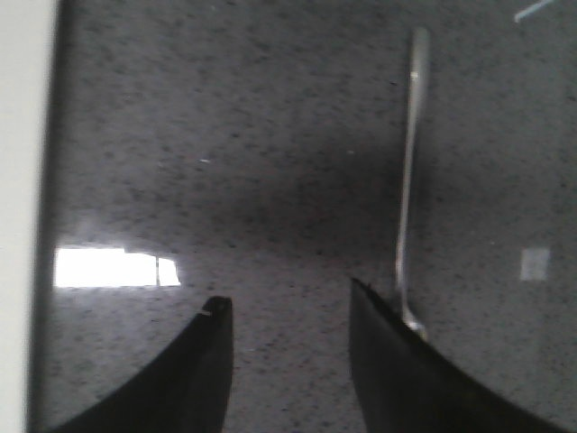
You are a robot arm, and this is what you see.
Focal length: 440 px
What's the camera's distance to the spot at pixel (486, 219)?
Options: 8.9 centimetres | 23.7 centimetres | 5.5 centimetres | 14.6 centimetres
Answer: 23.7 centimetres
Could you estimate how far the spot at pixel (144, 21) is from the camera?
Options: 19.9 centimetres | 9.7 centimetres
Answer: 19.9 centimetres
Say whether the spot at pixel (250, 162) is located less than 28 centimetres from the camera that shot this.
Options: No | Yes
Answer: Yes
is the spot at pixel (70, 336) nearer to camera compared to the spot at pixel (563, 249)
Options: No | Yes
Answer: Yes
